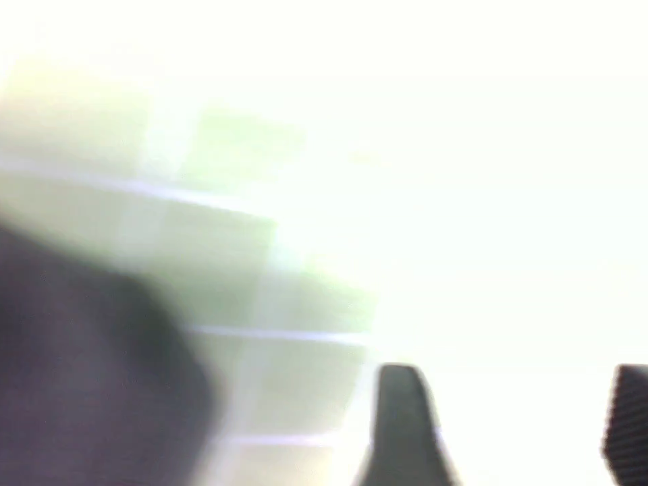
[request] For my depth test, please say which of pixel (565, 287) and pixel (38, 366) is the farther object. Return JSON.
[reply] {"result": "pixel (565, 287)"}
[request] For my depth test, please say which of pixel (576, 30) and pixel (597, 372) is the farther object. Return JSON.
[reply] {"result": "pixel (597, 372)"}
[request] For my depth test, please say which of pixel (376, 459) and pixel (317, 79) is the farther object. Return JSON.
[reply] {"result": "pixel (317, 79)"}
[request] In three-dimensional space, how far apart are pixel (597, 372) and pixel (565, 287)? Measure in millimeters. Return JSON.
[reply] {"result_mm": 49}
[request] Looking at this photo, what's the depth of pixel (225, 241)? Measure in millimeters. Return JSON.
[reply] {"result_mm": 174}
